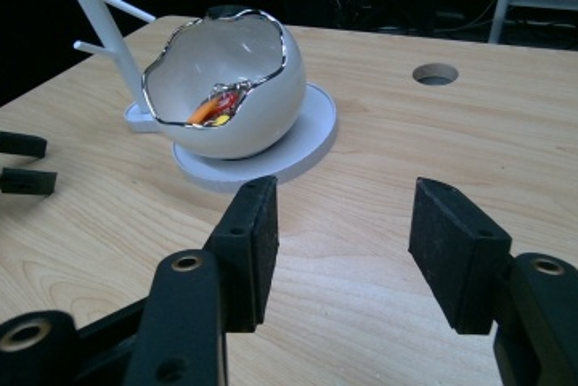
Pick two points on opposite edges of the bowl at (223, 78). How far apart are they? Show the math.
Physical size ≈ 13.1 cm
Edge pixels: (150, 112), (302, 61)
Size in pixels = sqrt((302 - 150)^2 + (112 - 61)^2) = 160 px
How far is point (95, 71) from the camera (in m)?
0.533
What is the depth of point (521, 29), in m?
1.763
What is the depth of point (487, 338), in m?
0.200
